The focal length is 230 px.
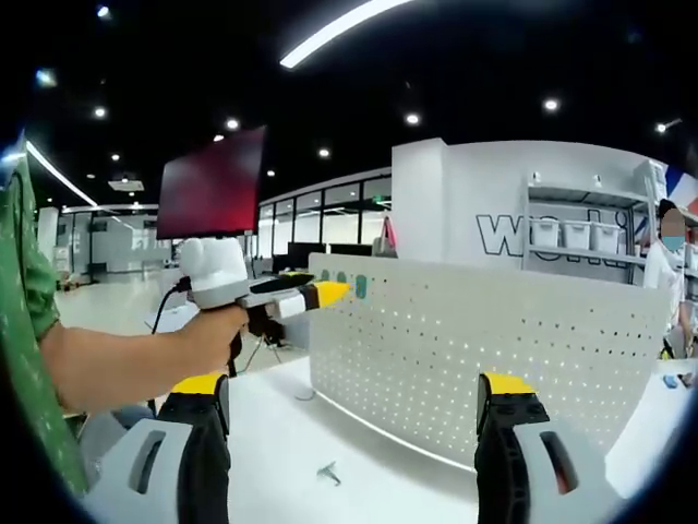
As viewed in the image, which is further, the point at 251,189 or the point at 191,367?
the point at 251,189

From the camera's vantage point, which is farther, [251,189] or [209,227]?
[209,227]

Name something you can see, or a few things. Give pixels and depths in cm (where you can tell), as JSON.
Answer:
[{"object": "small hook", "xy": [327, 473]}, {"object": "table", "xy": [273, 426], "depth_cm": 40.1}]

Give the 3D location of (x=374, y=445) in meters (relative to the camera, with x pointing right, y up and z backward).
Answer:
(0.044, -0.355, -0.366)

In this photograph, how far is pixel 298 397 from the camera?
52.2cm

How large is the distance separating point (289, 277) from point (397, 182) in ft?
9.152

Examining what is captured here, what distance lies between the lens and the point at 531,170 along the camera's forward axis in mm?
1846

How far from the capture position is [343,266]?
45.8 cm

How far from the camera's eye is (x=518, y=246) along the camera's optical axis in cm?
205.8

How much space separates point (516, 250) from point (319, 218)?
388.1 cm

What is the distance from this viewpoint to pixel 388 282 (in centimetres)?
38.6

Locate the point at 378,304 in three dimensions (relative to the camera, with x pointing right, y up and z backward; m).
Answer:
(0.046, -0.060, -0.402)

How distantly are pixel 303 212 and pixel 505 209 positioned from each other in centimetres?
426.7

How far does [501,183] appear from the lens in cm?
213.2

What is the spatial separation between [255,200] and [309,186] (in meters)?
4.770

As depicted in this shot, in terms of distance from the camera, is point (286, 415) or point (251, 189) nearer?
point (286, 415)

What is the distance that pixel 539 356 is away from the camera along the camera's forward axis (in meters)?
0.218

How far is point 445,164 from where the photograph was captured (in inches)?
96.15
